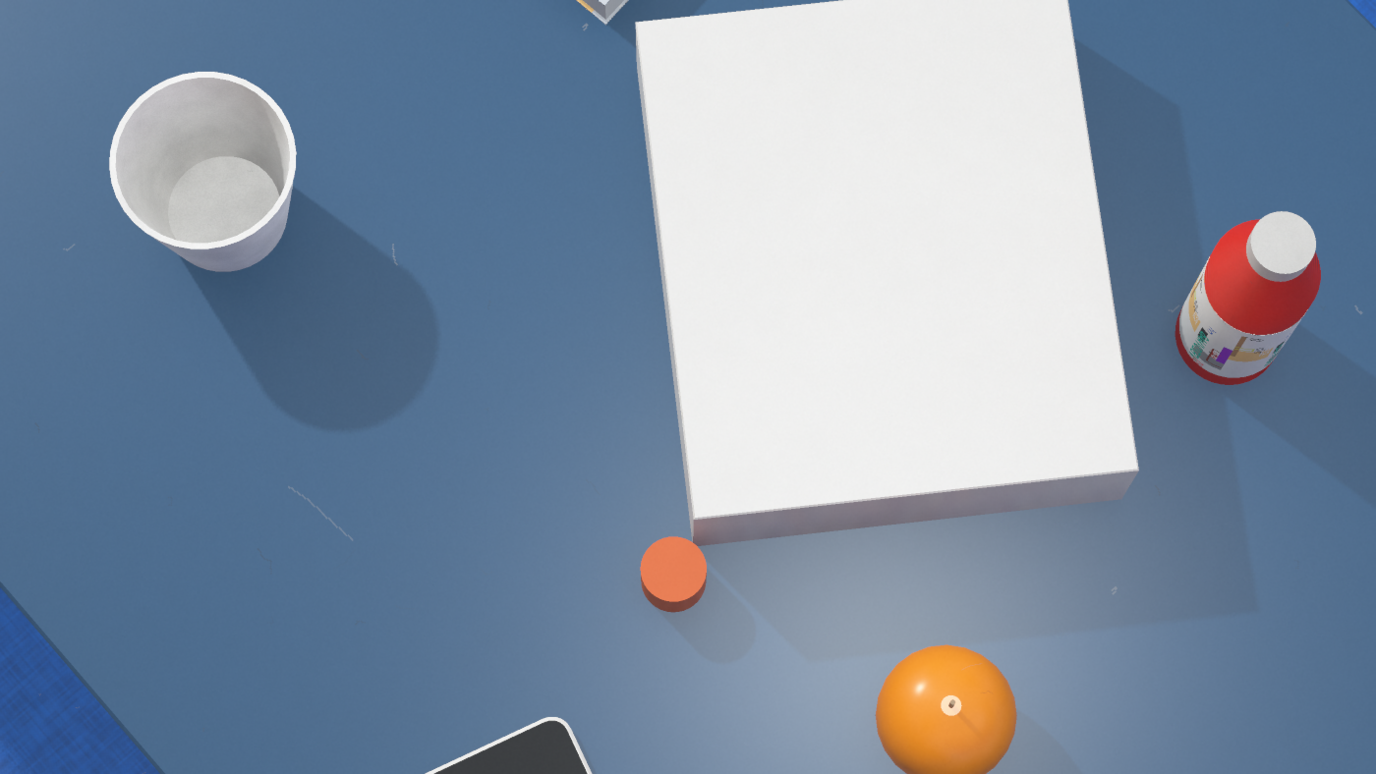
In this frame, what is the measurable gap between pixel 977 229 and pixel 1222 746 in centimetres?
28.1

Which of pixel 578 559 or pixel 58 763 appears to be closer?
pixel 578 559

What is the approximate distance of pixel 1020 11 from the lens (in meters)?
1.676

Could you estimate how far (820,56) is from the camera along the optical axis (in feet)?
5.479

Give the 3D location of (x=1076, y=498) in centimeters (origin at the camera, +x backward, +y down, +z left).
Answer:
(-166.7, 5.5, -19.2)

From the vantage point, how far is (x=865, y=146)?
65.30 inches

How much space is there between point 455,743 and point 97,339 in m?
0.275

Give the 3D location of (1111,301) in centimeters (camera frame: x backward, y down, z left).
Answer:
(-164.0, -4.2, -20.6)

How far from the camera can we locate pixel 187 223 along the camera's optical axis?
5.617ft

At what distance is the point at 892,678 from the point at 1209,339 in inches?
8.95

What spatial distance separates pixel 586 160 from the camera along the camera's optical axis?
172.5cm

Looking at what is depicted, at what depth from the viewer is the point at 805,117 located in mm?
1662

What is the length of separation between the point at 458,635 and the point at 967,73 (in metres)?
0.376

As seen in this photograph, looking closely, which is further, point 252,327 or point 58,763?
point 58,763

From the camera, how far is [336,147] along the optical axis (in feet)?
5.664

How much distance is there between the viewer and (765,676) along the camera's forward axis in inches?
65.35

